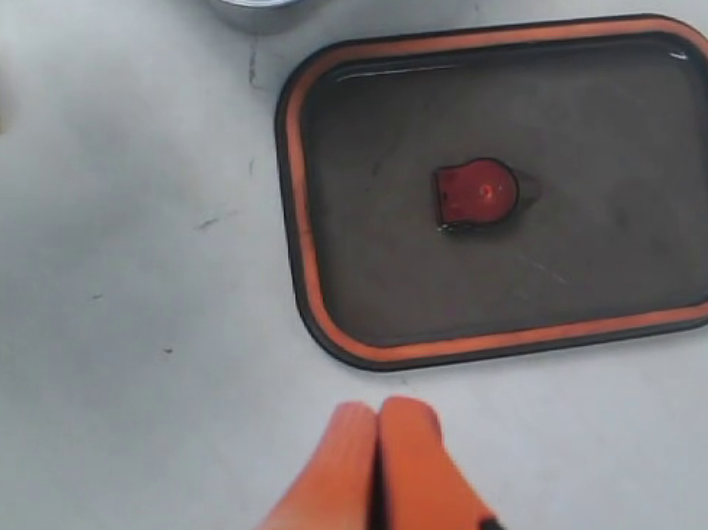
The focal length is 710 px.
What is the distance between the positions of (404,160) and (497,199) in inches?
1.87

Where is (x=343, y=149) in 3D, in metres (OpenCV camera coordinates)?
(-0.005, -0.054, 0.336)

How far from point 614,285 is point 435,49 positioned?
0.467 feet

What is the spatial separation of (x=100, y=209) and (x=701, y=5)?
309mm

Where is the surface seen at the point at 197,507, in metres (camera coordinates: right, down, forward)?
(-0.069, 0.107, 0.321)

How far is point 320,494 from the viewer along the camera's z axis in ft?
0.281

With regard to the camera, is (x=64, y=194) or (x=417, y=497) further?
(x=64, y=194)

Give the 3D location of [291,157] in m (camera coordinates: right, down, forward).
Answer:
(-0.028, -0.049, 0.325)

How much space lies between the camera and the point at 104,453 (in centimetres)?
32.0

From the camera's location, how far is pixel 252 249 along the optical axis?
0.330 metres

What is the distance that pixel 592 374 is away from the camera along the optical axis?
1.112 feet

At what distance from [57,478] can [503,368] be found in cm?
20.4

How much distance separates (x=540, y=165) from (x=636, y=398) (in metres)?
0.121

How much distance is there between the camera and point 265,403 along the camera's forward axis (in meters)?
0.326

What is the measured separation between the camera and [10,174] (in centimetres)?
32.5

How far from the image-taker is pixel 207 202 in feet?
1.084

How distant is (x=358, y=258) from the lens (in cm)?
33.3

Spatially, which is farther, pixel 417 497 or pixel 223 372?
pixel 223 372

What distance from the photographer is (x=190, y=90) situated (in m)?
0.333

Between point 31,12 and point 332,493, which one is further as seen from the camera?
point 31,12

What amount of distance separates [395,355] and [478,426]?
5.4cm
